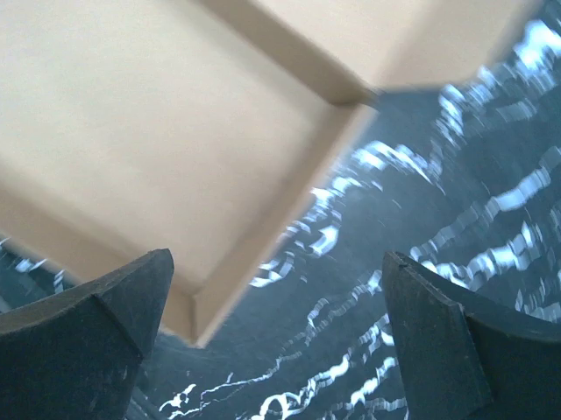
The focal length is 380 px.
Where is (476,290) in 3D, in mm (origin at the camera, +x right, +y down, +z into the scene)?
(169, 69, 319)

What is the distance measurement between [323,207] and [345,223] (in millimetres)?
23

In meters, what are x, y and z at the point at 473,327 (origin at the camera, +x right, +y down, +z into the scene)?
(0.039, 0.024, 0.074)

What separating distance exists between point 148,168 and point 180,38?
9.1 centimetres

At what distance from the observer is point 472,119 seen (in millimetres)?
289

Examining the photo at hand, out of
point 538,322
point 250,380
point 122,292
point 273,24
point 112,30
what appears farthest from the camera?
point 250,380

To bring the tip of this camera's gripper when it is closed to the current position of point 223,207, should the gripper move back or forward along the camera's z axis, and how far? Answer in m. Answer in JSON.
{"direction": "forward", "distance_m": 0.135}

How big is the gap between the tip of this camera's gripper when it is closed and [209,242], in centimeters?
14.9

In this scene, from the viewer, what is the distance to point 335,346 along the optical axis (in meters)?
0.317

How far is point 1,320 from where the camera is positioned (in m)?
0.081

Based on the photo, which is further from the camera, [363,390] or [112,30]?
[363,390]

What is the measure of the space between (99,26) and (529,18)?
1.007 ft

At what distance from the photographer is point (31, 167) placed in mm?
267

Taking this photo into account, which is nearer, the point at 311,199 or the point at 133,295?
the point at 133,295

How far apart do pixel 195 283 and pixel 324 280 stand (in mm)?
102

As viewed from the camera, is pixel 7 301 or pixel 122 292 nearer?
pixel 122 292

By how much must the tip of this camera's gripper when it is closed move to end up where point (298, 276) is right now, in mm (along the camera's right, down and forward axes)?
(17, 34, 152)

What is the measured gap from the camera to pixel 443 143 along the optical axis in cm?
29.0

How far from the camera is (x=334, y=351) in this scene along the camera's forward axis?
318mm

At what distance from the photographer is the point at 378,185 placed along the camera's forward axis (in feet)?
0.960

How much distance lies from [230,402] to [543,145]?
0.334 meters

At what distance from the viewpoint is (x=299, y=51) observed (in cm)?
23.4

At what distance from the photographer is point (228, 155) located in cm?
27.7

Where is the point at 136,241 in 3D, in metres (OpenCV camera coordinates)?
(-0.106, 0.024, 0.284)

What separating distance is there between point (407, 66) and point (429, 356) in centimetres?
23.4

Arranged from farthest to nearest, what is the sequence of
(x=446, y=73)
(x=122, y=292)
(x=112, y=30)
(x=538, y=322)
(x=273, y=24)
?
(x=446, y=73) > (x=112, y=30) > (x=273, y=24) > (x=122, y=292) > (x=538, y=322)

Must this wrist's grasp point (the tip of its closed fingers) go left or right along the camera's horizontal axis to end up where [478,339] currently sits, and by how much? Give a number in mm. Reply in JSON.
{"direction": "right", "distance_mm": 41}
